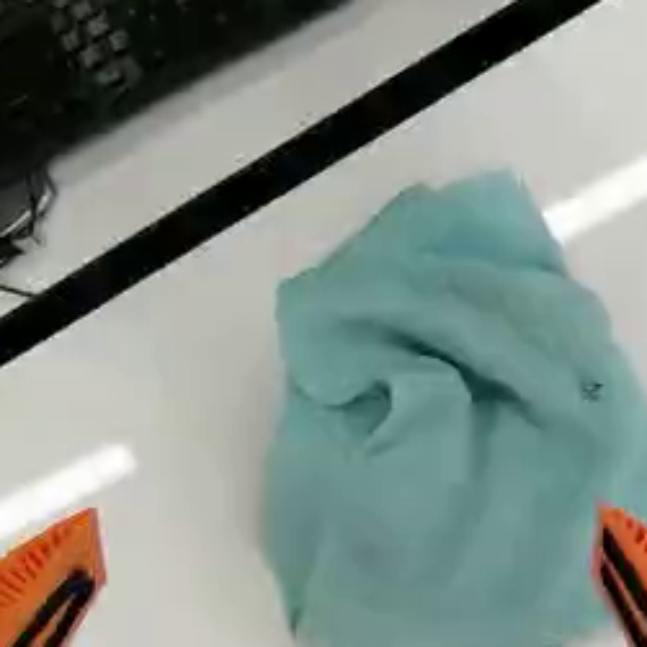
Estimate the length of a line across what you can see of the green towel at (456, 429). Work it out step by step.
Real size ≈ 18.7 cm
Edge pixels: (263, 506), (627, 361)
Size in the image = √((627 - 263)² + (506 - 361)²) = 392 px
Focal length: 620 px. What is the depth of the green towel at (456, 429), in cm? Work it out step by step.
Distance = focal length × real size / size in the image = 620 × 18.7 / 392 = 29.6 cm
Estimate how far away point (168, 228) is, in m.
0.375
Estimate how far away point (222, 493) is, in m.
0.336
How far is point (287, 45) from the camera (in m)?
0.373
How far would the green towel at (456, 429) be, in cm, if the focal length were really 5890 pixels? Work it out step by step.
Distance = focal length × real size / size in the image = 5890 × 18.7 / 392 = 281.0 cm
